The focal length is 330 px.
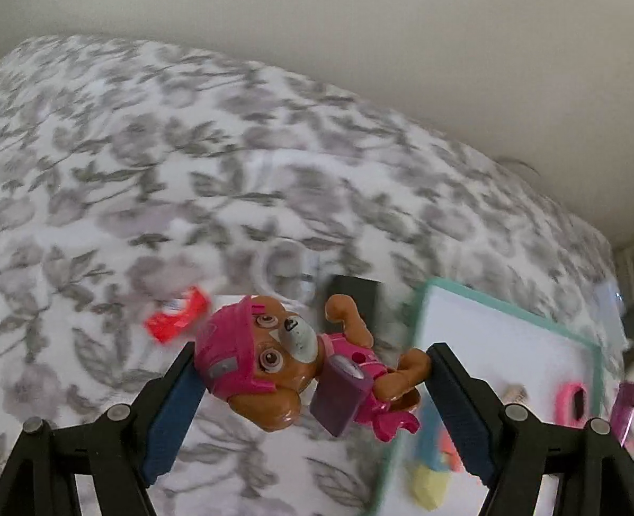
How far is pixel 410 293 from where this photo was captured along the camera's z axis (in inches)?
11.70

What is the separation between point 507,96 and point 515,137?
0.238ft

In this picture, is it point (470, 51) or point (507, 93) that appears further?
point (507, 93)

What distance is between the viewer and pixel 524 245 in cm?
36.5

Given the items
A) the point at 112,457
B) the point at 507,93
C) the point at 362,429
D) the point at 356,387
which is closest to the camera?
the point at 112,457

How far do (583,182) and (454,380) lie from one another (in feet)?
1.842

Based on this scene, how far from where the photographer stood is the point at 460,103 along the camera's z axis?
1.321 ft

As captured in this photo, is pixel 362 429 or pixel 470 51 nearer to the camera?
pixel 362 429

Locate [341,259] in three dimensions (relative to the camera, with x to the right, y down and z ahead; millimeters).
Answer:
(22, 1, 295)

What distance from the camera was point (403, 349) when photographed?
0.893 feet

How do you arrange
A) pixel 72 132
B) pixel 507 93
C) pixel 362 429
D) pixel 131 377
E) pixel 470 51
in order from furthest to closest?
pixel 507 93
pixel 470 51
pixel 72 132
pixel 362 429
pixel 131 377

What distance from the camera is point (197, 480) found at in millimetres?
189

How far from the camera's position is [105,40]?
37.9 cm

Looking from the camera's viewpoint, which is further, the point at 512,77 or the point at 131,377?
the point at 512,77

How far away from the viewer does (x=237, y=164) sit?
1.025ft

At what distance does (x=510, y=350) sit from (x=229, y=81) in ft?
1.525

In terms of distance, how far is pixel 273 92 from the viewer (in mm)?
377

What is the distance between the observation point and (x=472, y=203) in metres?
0.369

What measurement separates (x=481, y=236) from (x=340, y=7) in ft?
1.125

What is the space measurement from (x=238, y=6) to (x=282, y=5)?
6.7cm

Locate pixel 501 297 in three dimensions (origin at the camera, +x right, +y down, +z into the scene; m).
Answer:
(0.205, 0.044, 0.320)

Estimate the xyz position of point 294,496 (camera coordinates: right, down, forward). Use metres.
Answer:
(-0.017, 0.182, 0.200)

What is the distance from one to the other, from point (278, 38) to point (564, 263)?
527 millimetres
